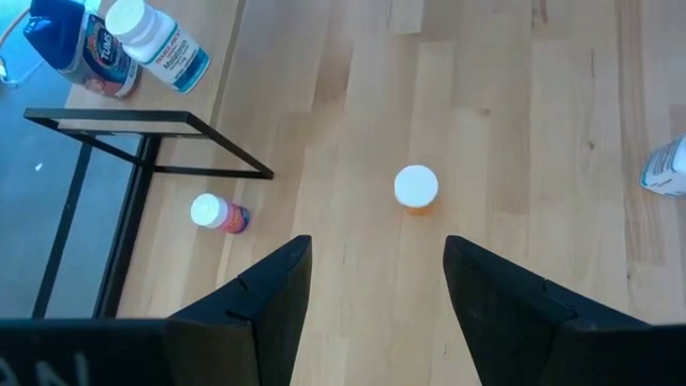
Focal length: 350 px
Operator: To move the view from the white cap at [415, 178] over to the white bottle at [158, 43], should the frame pan right or left?
Robot: left
Operator: Knock the white cap at [415, 178] into the pink bottle at [215, 213]: which way does the pink bottle at [215, 213] go on camera, right or left?
Robot: left
Operator: Which side of the image centre is crowded by the white bottle at [158, 43], left or right?
Robot: left
